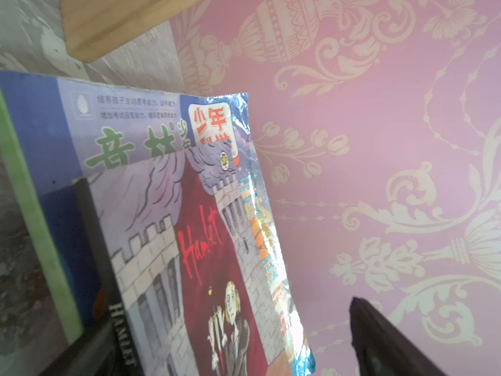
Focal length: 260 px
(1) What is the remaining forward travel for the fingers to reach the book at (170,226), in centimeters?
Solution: 2.3 cm
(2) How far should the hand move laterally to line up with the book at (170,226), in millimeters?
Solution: left by 29 mm
